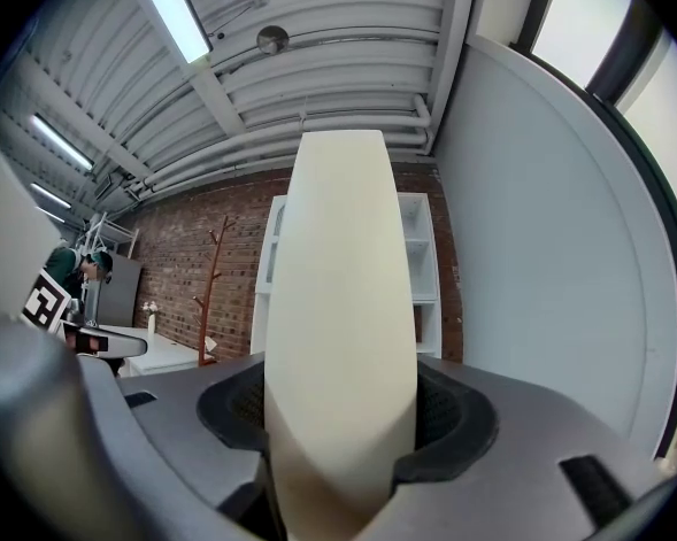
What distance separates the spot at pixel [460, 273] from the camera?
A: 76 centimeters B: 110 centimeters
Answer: B
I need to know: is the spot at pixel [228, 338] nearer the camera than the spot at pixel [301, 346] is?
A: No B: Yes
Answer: A
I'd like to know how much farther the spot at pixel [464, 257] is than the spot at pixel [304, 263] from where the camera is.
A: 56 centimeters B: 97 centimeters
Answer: B
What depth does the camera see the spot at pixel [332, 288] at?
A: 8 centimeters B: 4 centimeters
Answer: A
